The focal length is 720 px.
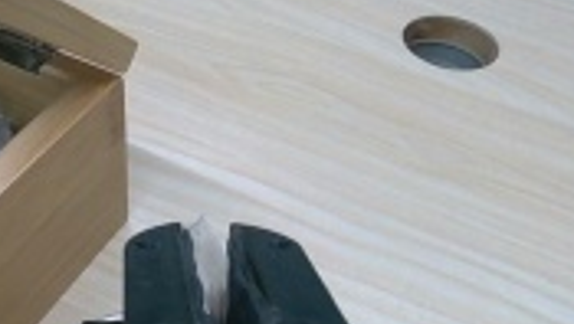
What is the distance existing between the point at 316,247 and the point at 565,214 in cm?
11.1

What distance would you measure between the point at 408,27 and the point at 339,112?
3.57 inches

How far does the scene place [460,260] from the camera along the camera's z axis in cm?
30.3

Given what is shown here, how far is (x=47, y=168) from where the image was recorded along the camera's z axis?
0.21m

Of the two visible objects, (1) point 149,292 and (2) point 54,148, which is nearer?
(1) point 149,292

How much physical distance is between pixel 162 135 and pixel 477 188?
5.59 inches

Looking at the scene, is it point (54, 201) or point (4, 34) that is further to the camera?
point (4, 34)

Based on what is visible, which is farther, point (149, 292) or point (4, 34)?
point (4, 34)

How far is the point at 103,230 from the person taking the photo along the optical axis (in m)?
0.27

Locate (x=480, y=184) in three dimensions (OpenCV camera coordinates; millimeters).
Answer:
(83, 11, 338)

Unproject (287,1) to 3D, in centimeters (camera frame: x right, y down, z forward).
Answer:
(-0.2, -9.1, 42.6)

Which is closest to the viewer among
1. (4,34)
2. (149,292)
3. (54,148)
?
(149,292)

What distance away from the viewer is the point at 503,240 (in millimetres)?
315

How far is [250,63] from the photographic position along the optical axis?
1.249 ft

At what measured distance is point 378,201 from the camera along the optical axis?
12.66 inches

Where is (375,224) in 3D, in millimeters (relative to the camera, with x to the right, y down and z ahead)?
(36, 27, 312)

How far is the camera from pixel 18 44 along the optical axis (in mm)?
248

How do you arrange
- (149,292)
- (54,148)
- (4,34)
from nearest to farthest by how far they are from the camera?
(149,292)
(54,148)
(4,34)

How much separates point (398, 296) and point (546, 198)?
9.2 centimetres

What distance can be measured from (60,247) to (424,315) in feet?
0.46

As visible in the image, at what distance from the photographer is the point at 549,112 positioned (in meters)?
0.38

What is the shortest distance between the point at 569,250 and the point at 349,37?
16.1 cm

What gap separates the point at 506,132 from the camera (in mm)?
366
